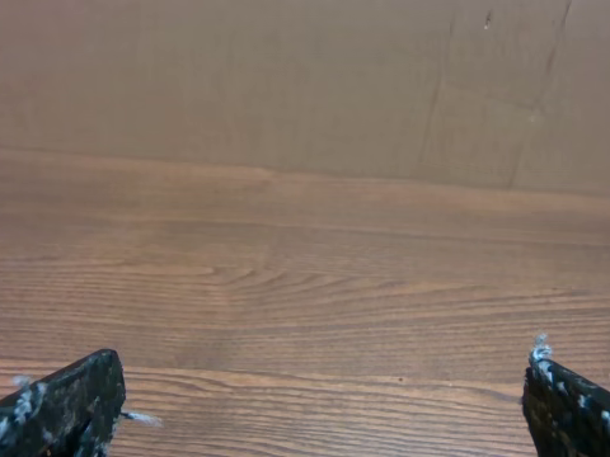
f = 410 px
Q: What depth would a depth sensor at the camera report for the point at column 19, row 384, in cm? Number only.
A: 28.4
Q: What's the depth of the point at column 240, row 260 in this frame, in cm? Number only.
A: 41.8
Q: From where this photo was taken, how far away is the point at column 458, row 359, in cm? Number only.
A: 31.9
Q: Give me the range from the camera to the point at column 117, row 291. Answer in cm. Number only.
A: 36.9
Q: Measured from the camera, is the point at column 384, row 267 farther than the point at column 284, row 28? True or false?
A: false
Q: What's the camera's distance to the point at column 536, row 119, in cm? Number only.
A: 57.0
